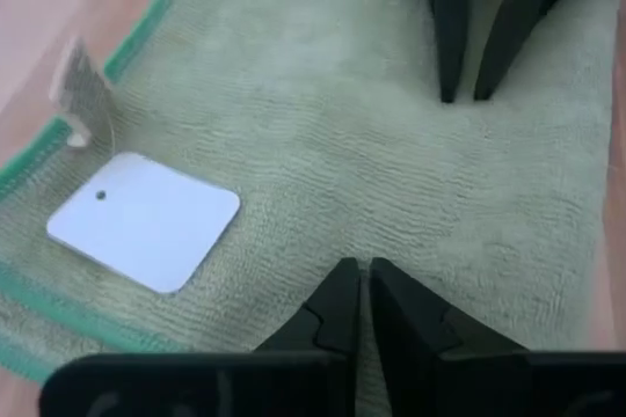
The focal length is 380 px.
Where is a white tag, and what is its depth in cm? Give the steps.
Location: (145, 218)
Edge pixels: (115, 270), (167, 166)
Apparent size = √((167 - 115)² + (270 - 166)²) = 116 px
Actual size ≈ 3.8 cm
Depth = focal length × actual size / apparent size = 380 × 3.8 / 116 = 12.4 cm
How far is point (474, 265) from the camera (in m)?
0.110
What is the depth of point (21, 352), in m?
0.110
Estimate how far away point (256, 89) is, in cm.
14.3
